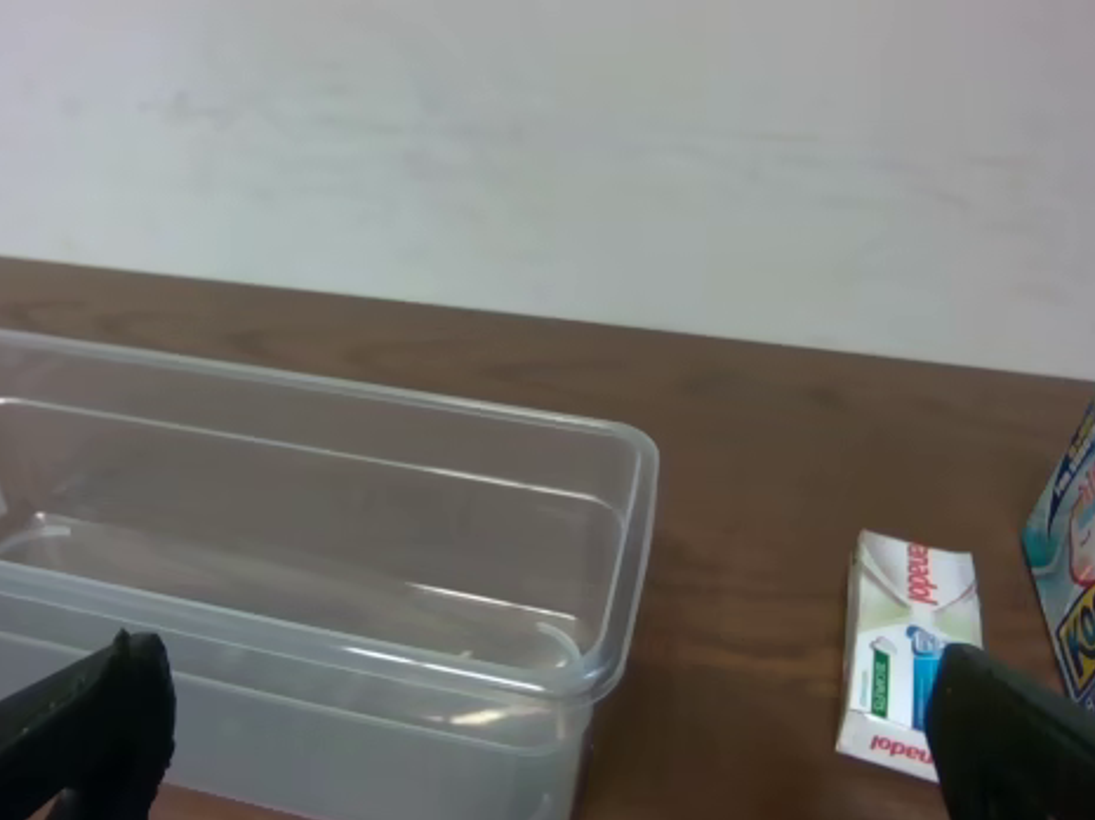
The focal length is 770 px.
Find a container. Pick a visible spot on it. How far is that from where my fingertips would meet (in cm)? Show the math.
Where the fingertips would meet: at (547, 701), depth ≈ 9.5 cm
Container: at (370, 543), depth ≈ 34.8 cm
Ahead = object depth - fingertip depth = 34.8 - 9.5 = 25.3 cm
Right of the fingertips ≈ -8.1 cm
Down from the fingertips ≈ 2.1 cm
Straight-line distance = √(ahead² + right² + down²) = √(25.3² + (-8.1)² + 2.1²) = 26.6 cm
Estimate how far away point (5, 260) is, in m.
0.688
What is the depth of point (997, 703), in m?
0.082
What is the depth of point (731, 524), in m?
0.407
